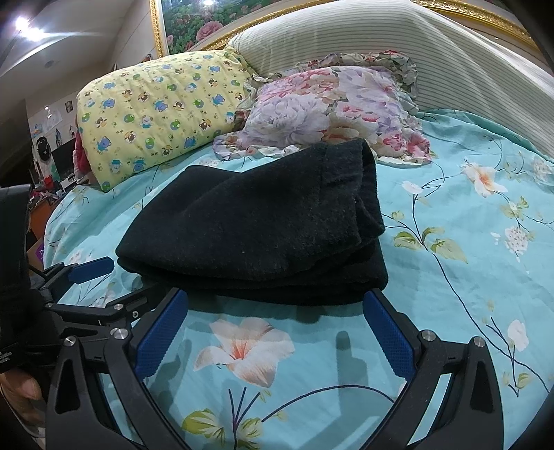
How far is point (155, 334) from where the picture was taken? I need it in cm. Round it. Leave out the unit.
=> 7
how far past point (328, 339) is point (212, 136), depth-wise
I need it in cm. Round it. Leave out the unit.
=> 38
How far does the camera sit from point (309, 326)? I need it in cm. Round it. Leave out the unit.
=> 14
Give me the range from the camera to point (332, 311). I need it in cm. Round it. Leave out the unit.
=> 15
